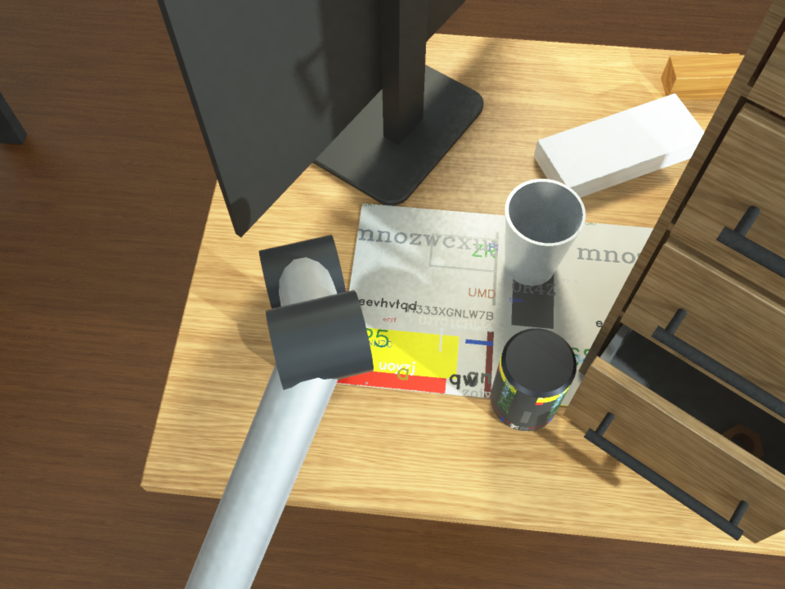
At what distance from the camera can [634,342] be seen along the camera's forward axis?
0.889 metres

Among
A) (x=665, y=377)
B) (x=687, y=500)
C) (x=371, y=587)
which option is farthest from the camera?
(x=371, y=587)

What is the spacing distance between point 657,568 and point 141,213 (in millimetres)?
1528

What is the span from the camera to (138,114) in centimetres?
226.8

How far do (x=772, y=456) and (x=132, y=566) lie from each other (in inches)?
53.02

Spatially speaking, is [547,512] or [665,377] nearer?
[547,512]

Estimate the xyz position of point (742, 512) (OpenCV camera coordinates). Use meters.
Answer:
(0.322, 0.201, 0.730)

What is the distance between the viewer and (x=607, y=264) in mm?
951

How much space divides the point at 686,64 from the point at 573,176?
24.3 centimetres

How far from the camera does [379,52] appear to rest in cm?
90.1

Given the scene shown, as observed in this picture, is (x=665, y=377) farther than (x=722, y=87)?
No

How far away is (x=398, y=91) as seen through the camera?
93.8 cm

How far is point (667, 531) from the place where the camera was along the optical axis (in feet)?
2.644

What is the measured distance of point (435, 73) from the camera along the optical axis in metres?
1.085

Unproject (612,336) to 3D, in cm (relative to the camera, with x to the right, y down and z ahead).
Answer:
(24.9, 4.8, 89.6)

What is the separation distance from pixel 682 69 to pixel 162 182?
59.19 inches

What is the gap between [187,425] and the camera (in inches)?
33.89
